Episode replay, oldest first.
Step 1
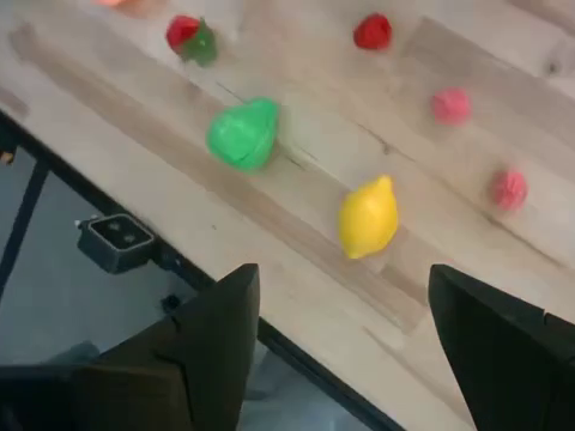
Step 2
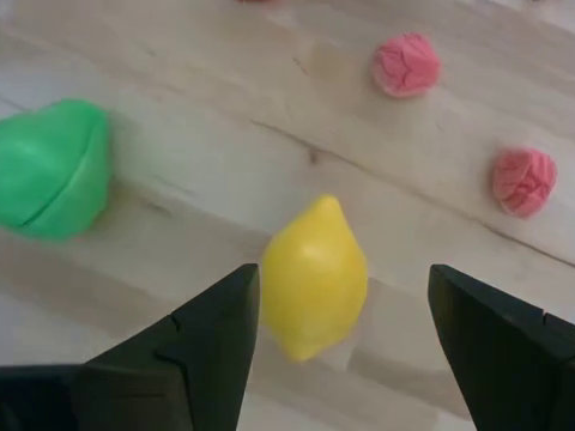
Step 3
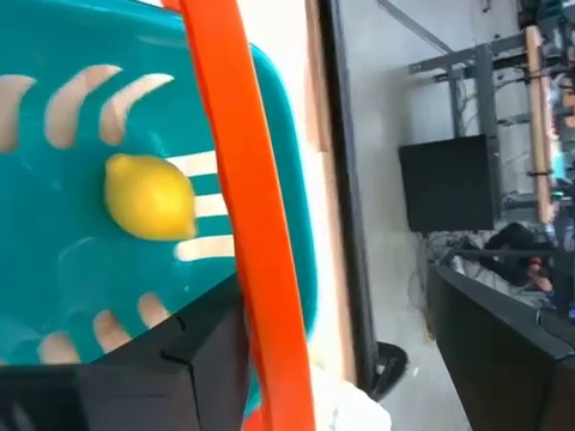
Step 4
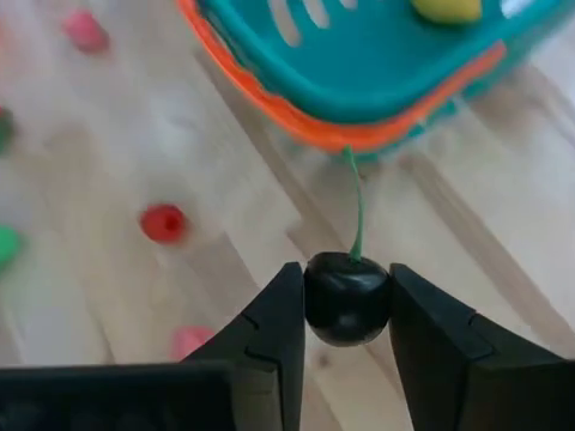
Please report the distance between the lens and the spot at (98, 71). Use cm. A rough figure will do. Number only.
29
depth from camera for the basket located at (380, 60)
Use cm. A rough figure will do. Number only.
27
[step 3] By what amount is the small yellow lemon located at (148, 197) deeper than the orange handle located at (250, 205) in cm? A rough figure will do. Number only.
12
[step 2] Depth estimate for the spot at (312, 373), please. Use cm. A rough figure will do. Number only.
18
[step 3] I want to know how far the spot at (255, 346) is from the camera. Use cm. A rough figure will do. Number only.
8
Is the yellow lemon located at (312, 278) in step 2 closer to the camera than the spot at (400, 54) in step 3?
Yes
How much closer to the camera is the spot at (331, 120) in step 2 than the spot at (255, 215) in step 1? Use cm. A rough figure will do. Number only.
17
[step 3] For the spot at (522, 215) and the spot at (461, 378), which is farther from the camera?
spot at (522, 215)
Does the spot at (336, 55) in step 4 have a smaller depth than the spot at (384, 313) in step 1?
Yes
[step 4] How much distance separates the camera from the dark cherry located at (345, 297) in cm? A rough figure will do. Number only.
10
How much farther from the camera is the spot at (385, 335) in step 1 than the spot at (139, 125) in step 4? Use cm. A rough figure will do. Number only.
5
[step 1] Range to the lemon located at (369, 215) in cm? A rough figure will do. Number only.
27
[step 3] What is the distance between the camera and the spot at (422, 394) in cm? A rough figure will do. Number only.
255
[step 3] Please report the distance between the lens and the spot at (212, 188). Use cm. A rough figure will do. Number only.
25
